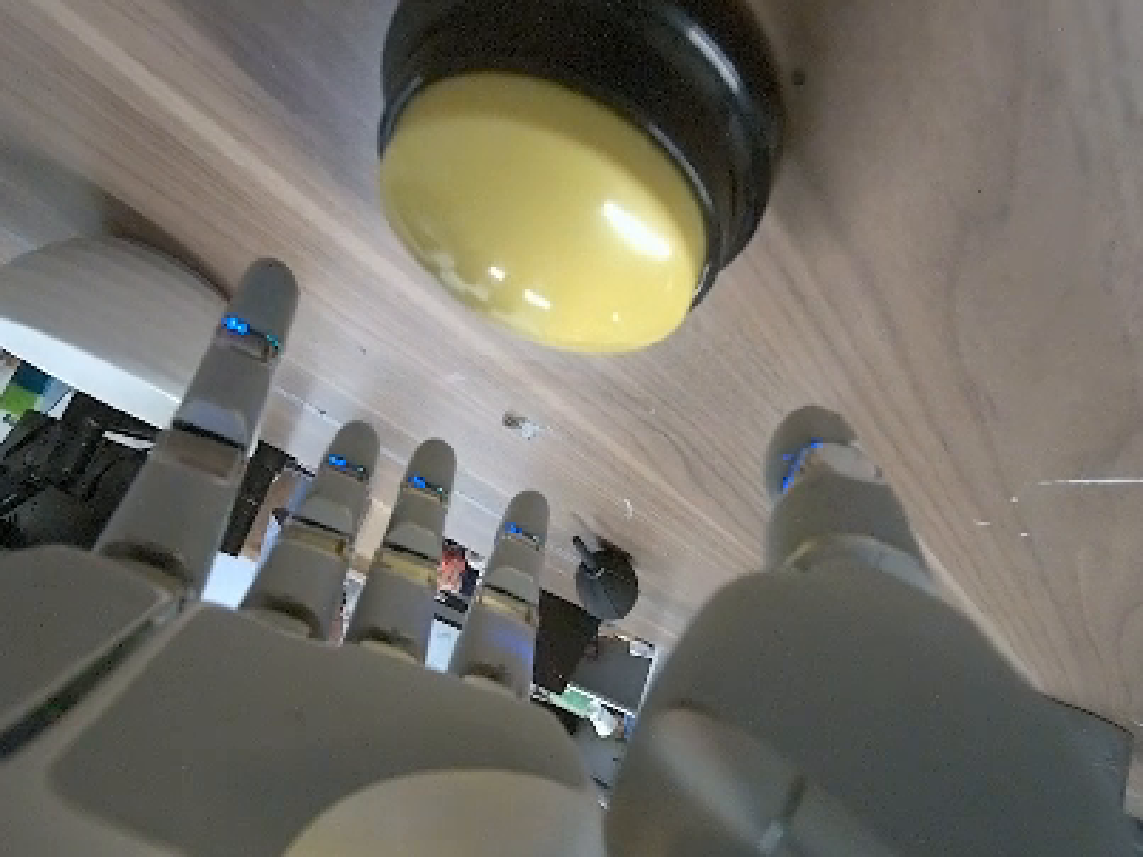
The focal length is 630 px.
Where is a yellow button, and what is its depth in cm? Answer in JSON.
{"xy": [540, 200], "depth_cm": 11.4}
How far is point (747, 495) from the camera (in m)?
0.31
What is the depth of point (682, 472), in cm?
31.2
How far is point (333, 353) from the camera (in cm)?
34.9
